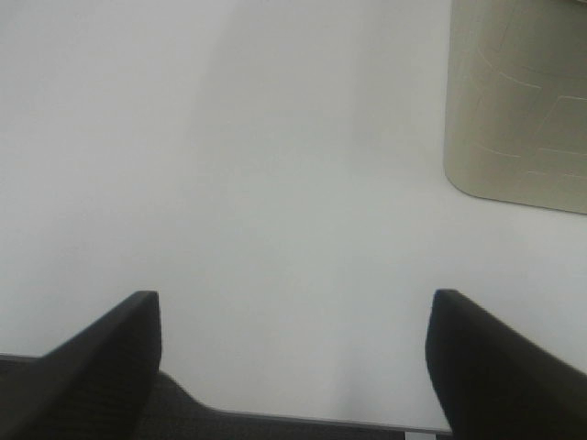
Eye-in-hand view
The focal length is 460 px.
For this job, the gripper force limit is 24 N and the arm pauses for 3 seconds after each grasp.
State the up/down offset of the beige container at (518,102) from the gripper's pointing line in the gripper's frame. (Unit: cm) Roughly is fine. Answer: 3 centimeters up
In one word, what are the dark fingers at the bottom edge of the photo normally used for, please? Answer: Gripping
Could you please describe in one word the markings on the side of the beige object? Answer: Lines
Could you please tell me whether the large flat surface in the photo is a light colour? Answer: Yes, the large flat surface is a light whitish grey.
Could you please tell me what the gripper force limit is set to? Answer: It is 24 N.
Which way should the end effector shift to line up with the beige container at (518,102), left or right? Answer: right
